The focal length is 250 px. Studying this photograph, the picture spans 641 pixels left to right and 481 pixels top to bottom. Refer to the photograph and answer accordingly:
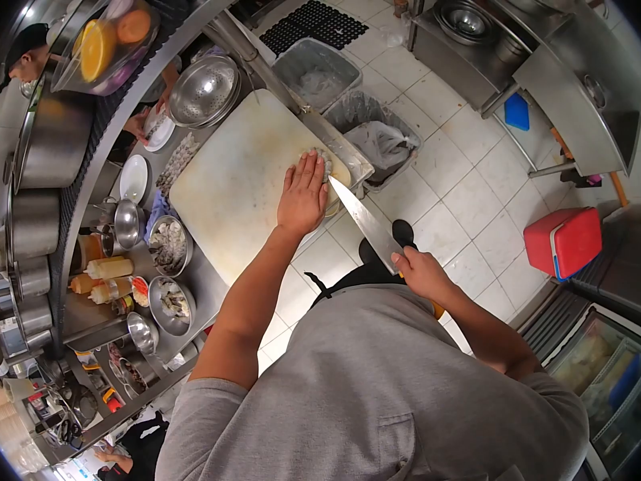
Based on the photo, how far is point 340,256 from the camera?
53.90 inches

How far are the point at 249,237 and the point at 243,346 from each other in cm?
29.6

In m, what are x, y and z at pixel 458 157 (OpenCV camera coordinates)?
(0.763, -0.461, 1.167)

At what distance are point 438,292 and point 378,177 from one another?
70.5 centimetres

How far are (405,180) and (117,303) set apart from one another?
145.4 centimetres

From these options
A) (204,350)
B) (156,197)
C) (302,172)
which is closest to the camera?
(204,350)

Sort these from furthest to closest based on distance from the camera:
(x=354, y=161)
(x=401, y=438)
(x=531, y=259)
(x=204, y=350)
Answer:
(x=531, y=259) > (x=354, y=161) > (x=204, y=350) > (x=401, y=438)

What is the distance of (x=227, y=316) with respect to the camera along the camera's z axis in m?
0.313

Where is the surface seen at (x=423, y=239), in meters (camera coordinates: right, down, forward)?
(0.562, -0.005, 1.273)

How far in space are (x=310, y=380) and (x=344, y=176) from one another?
0.378m

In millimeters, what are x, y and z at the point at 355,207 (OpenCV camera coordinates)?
(69, -64, 479)

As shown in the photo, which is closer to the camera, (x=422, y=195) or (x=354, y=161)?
(x=354, y=161)

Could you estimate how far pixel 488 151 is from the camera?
1102 millimetres

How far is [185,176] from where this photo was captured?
0.571 m

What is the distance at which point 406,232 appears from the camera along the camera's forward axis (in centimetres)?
128.9

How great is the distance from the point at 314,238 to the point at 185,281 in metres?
0.816

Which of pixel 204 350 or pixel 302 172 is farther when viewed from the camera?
pixel 302 172

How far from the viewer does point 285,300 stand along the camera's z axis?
5.001 feet

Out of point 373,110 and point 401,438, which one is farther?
point 373,110

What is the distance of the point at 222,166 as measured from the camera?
54.6 cm

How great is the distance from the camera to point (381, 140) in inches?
36.09

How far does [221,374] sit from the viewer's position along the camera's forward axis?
0.825 ft

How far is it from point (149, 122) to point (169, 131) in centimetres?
14.0
